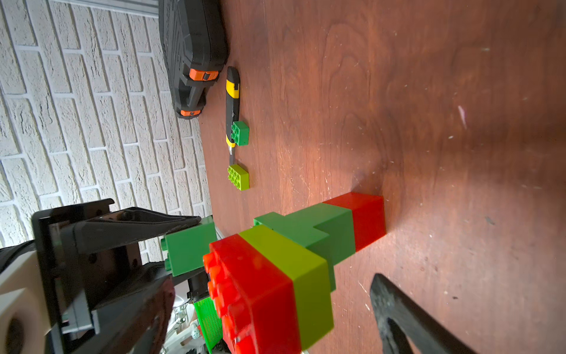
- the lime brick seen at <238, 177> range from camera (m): 0.388
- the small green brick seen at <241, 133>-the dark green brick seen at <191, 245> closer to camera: dark green brick
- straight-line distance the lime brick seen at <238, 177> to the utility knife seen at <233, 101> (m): 0.132
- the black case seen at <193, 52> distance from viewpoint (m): 0.336
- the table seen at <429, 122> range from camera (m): 0.124
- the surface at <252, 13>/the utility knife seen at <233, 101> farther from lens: utility knife seen at <233, 101>
